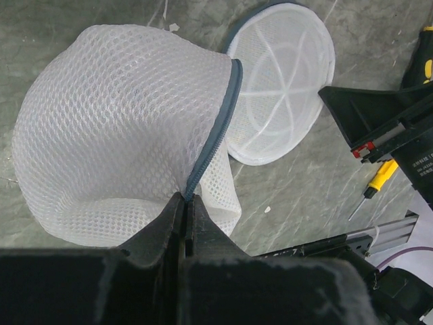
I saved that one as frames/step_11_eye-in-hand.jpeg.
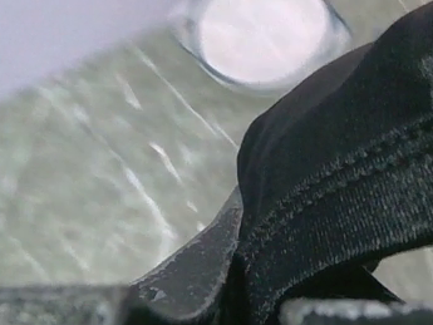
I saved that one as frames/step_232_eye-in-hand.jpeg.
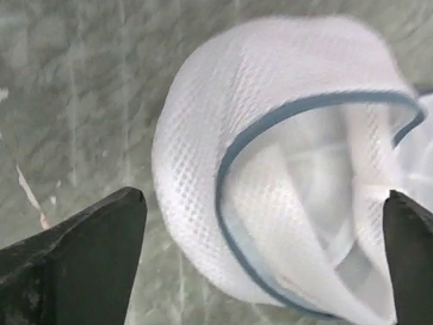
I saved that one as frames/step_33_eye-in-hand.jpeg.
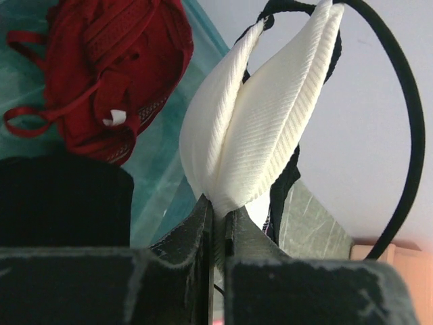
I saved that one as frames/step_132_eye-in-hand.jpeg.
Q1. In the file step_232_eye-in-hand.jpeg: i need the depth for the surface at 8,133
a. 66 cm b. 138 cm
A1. a.

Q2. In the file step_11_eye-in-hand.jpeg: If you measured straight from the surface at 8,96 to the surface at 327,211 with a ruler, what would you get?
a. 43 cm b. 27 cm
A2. a.

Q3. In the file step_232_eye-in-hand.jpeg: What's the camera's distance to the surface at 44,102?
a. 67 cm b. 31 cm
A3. a.

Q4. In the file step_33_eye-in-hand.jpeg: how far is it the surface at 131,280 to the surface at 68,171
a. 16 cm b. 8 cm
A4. a.

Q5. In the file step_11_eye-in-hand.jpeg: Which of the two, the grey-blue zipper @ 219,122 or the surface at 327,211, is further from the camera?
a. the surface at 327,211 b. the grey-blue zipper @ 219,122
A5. a.

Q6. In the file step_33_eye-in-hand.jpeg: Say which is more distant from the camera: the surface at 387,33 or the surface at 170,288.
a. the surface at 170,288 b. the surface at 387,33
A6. b.

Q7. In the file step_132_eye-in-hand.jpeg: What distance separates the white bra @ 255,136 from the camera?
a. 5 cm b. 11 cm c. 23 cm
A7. b.

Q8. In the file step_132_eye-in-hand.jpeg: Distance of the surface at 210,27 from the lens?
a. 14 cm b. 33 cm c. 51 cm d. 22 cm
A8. b.

